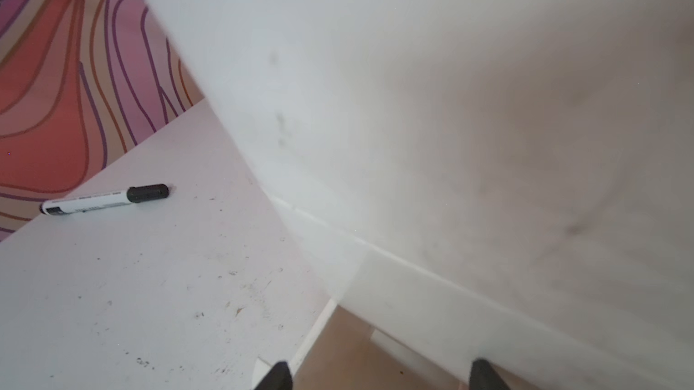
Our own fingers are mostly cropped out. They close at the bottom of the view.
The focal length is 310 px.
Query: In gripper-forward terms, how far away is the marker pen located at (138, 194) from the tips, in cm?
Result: About 23.5 centimeters
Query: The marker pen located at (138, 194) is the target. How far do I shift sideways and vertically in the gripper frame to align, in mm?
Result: Left 266 millimeters, then down 53 millimeters
